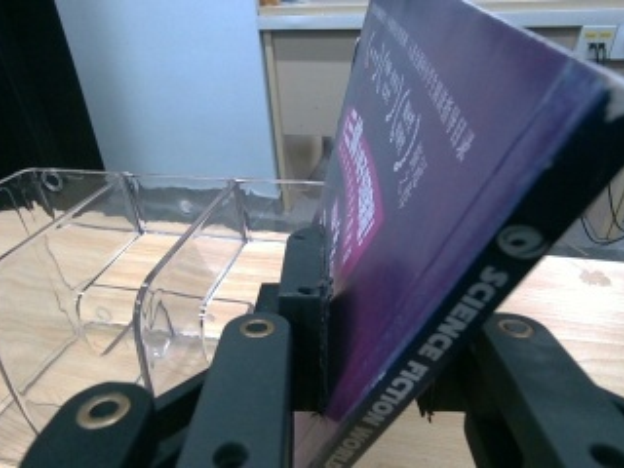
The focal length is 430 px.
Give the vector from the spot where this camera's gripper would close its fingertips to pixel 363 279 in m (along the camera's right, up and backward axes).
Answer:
(-0.002, -0.002, 0.032)

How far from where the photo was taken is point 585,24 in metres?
1.158

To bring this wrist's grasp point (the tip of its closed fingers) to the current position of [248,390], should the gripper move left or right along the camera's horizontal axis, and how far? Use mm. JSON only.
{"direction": "left", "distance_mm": 20}

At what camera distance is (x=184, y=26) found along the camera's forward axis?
4.688 ft

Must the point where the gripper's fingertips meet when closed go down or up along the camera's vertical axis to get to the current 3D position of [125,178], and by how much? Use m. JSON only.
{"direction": "up", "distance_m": 0.043}

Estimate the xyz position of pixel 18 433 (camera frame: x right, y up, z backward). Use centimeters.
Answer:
(-19.3, -13.1, -28.2)

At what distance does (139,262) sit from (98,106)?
1472 millimetres

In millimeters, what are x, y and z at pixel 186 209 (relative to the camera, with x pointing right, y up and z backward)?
(-85, 16, -289)

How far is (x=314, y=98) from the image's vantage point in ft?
4.895

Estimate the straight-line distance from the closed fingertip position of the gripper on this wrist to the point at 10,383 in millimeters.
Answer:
211

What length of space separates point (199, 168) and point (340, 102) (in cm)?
63.5

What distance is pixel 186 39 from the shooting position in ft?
4.763

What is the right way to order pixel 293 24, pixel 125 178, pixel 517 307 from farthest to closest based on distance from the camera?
pixel 293 24 → pixel 517 307 → pixel 125 178

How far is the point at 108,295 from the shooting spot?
39.8 cm

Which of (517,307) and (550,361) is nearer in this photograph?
(550,361)

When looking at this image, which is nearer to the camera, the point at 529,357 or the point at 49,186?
the point at 529,357

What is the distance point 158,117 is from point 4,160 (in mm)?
535

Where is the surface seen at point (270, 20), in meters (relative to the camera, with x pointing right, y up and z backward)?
(-0.134, 0.688, -1.363)

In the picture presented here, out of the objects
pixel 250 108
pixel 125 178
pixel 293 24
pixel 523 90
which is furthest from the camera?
pixel 250 108

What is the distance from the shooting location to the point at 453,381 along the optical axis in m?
0.078

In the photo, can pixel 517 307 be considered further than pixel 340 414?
Yes

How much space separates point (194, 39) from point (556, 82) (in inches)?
63.16

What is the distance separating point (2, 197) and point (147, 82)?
1.452 m

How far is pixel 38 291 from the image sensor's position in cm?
25.4

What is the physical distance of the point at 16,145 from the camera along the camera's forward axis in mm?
1455

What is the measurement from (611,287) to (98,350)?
439 mm

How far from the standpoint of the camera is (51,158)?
1.510m
